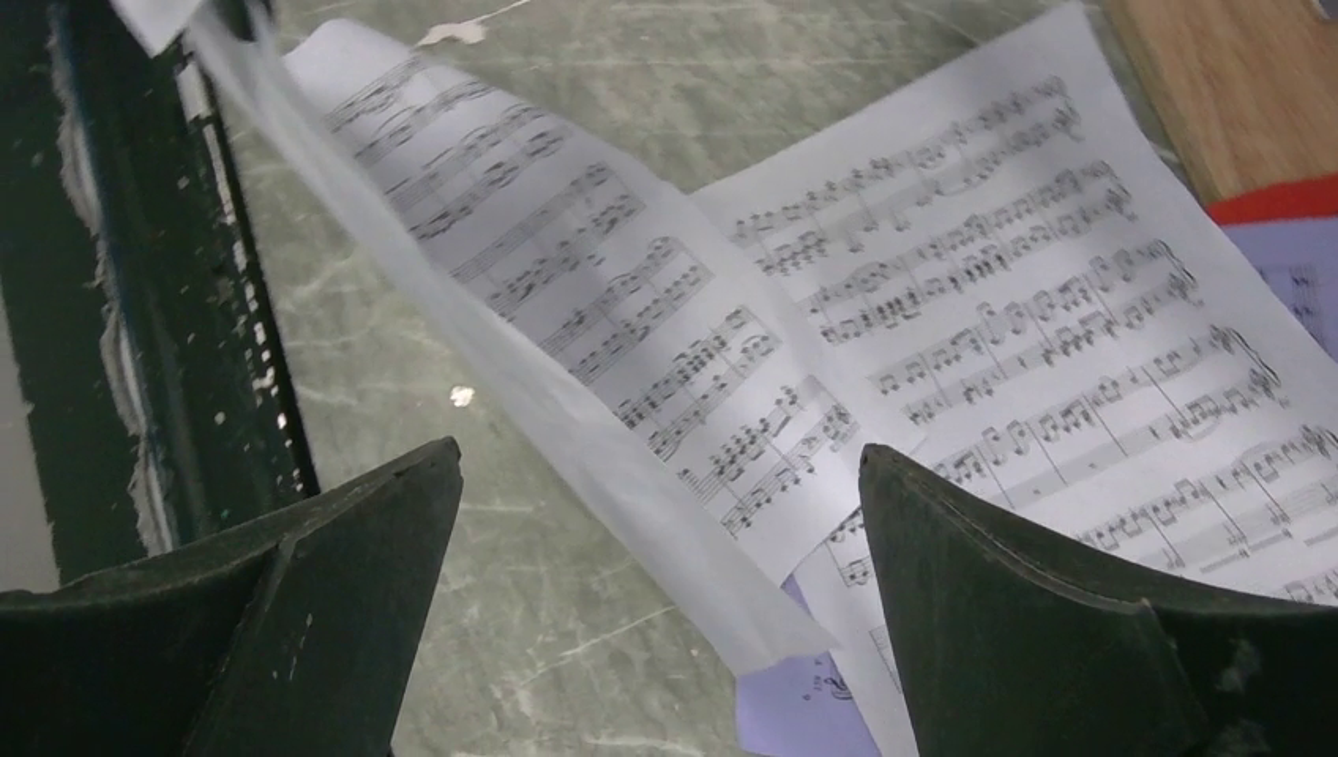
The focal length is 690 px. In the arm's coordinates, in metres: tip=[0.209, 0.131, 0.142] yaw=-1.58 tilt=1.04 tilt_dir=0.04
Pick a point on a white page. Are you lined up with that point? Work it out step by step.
White page: at (1005, 264)
Where the gripper would land if lowered vertically: (699, 477)
Offset right in the picture ≈ 0.127 m
Offset up in the picture ≈ 0.086 m
Picture right, in the arm's axes = (cos(yaw), sin(yaw)) = (cos(-1.58), sin(-1.58)) = (-0.009, -1.000)
Picture up, in the arm's axes = (-sin(yaw), cos(yaw)) = (1.000, -0.009)
Move = offset right × picture right + offset up × picture up = 0.127 × (-0.009, -1.000) + 0.086 × (1.000, -0.009) = (0.085, -0.128) m
Goal = tip + move = (0.209, 0.131) + (0.085, -0.128) = (0.294, 0.003) m
Distance to move = √(0.085² + (-0.128)²) = 0.154 m
Lined up (within 0.02 m)? 0.154 ≥ 0.02, so no
